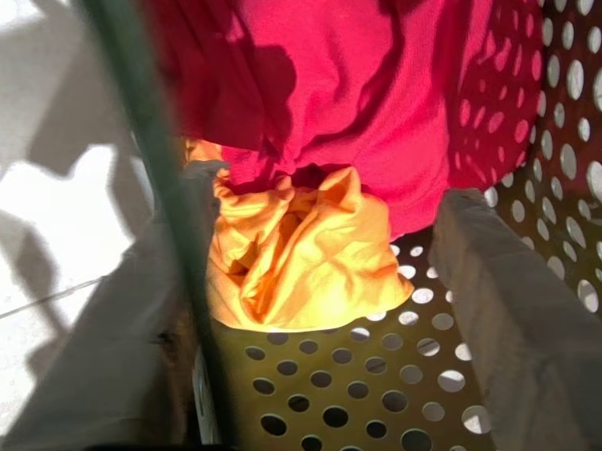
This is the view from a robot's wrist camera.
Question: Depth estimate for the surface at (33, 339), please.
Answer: approx. 45.8 cm

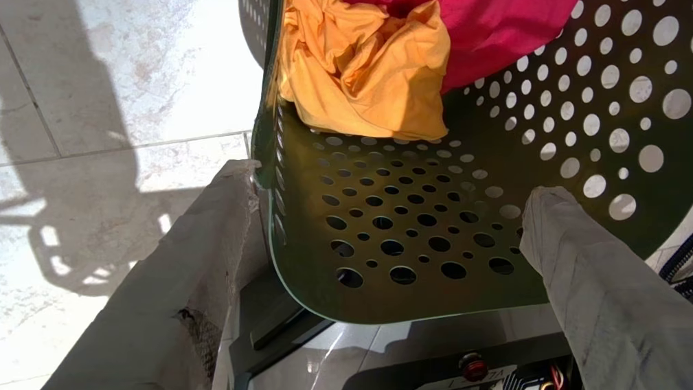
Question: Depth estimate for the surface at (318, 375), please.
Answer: approx. 42.9 cm

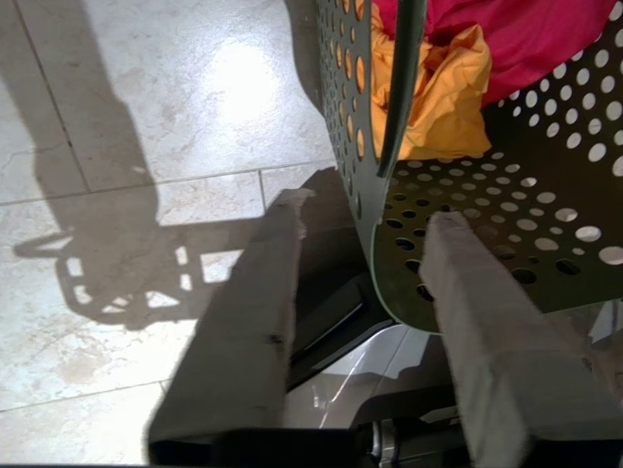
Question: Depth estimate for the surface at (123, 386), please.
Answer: approx. 73.9 cm

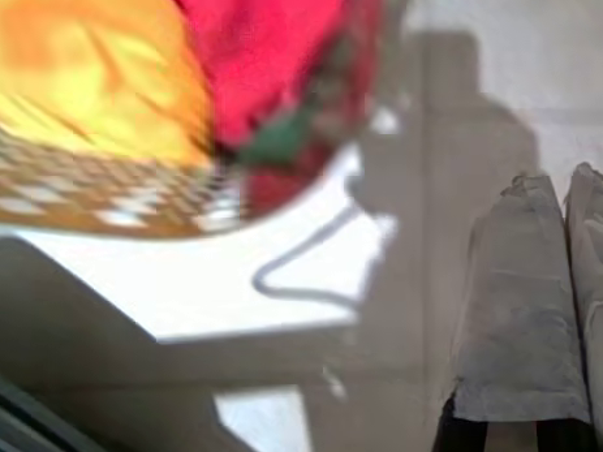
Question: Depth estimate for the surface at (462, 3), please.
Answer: approx. 64.4 cm

